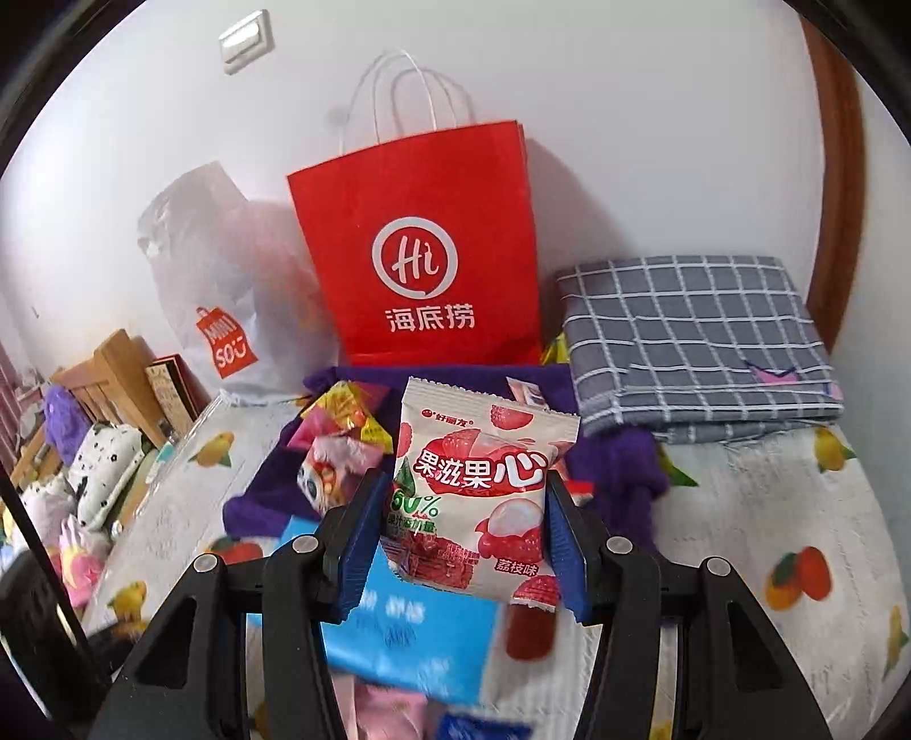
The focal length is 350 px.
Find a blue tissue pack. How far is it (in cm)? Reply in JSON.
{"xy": [419, 638], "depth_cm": 14.2}
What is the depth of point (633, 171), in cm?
31.1
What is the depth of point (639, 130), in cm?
27.7
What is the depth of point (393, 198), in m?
0.275
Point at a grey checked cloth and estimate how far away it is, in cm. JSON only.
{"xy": [684, 348], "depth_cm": 29.7}
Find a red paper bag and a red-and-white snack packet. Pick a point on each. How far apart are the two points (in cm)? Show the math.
Red paper bag: at (419, 229), depth ≈ 29.1 cm
Red-and-white snack packet: at (463, 515), depth ≈ 9.9 cm
Gap across the image ≈ 18.3 cm
Depth gap = 29.1 − 9.9 = 19.2 cm
Straight-line distance = √(gap across the image² + depth gap²) = √(18.3² + 19.2²) = 26.5 cm
